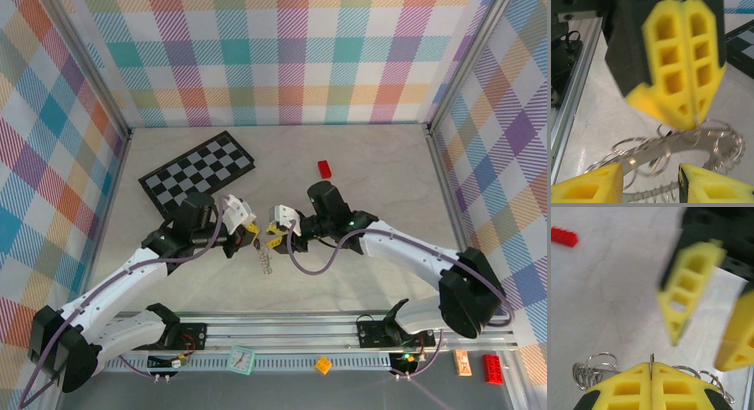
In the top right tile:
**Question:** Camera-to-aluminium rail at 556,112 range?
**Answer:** ~0.333 m

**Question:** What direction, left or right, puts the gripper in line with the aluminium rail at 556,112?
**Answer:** Left

